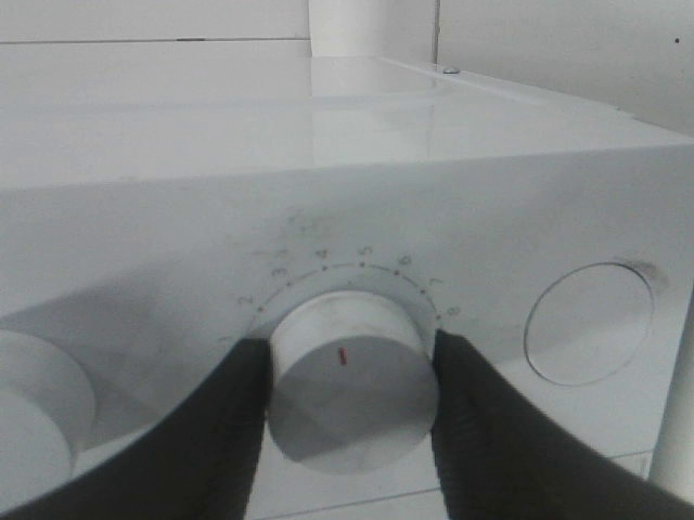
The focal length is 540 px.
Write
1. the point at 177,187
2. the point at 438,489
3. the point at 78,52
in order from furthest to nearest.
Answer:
the point at 78,52 > the point at 438,489 > the point at 177,187

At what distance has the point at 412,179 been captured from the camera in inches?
4.52

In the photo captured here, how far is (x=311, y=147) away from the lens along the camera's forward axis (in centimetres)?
12.5

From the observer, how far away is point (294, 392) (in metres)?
0.11

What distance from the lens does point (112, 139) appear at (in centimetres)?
13.8

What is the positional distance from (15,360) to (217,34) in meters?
0.82

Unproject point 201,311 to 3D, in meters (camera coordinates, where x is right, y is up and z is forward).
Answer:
(-0.031, -0.016, 0.116)

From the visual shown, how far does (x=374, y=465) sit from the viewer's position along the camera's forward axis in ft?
0.38

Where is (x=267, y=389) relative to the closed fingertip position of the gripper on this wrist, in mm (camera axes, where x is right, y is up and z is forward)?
(-16, 1, -10)

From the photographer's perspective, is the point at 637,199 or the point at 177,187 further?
the point at 637,199

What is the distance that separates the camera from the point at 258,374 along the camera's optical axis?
10.3cm

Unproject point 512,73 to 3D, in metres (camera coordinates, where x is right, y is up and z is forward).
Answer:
(0.079, 0.079, 0.260)

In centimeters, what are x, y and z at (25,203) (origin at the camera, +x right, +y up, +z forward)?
(-6.0, 0.7, 10.2)

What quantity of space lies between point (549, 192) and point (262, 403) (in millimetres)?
77

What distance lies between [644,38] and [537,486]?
0.525 ft

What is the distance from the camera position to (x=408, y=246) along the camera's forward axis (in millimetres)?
120

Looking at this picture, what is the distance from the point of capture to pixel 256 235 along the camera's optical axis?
11.3cm

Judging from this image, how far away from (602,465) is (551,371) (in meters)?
0.07

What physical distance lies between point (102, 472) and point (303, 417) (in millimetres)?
46

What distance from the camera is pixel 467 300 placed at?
0.419ft

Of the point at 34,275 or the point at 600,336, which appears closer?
the point at 34,275

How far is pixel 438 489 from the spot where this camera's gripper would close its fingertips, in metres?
0.05

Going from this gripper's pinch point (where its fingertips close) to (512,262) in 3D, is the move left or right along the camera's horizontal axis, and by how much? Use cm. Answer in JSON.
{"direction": "right", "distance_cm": 3.8}

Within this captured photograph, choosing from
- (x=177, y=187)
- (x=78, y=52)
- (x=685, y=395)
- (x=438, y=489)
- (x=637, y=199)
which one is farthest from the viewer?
(x=78, y=52)

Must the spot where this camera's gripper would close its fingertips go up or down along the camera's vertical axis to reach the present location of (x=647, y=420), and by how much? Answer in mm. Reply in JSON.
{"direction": "down", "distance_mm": 20}

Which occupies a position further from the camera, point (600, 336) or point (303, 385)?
point (600, 336)

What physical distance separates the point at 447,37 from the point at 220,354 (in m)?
0.28
